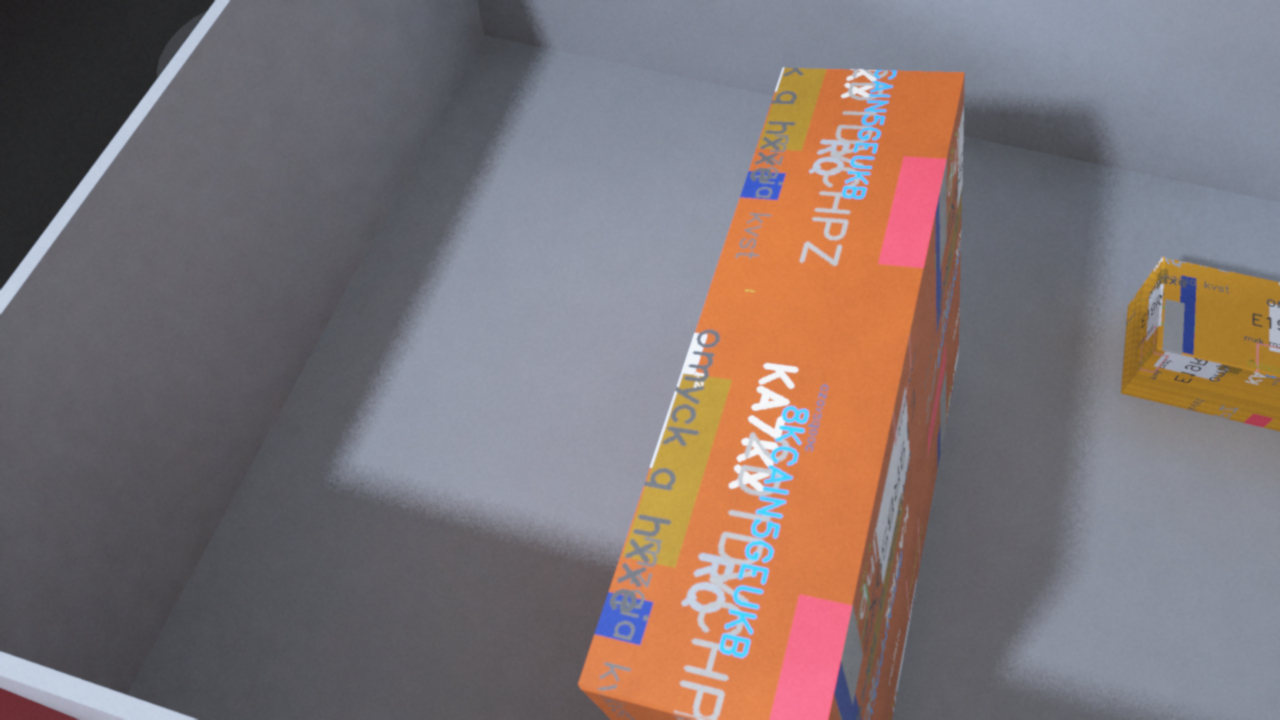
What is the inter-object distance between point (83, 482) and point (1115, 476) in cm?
40.4

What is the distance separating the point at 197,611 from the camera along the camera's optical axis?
421 mm

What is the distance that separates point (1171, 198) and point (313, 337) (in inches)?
16.80

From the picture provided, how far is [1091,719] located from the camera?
0.393 meters

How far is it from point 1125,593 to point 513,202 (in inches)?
13.07

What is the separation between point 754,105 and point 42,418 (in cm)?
37.4

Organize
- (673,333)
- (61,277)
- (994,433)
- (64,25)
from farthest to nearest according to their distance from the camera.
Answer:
(64,25)
(673,333)
(994,433)
(61,277)

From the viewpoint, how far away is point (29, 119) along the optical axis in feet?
1.903

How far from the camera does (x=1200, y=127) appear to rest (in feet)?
1.610

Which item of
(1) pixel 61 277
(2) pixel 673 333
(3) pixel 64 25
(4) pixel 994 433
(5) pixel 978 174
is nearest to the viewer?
(1) pixel 61 277

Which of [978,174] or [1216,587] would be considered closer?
[1216,587]

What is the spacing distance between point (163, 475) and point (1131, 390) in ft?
1.332

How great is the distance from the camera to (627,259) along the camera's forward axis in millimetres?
505

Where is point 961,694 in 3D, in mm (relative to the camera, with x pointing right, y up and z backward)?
(124, -129, -398)

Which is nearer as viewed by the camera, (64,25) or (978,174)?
(978,174)

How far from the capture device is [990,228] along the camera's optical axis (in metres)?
0.510

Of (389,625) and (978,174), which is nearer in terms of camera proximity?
(389,625)

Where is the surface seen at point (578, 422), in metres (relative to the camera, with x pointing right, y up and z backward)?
(-0.028, -0.028, -0.460)

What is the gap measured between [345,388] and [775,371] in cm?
25.6

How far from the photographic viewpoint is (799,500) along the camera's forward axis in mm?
260

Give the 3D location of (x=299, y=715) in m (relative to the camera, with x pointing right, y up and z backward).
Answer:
(-0.132, -0.138, -0.399)

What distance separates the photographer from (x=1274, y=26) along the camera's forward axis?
1.431 ft

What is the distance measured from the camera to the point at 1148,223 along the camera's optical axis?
1.671ft
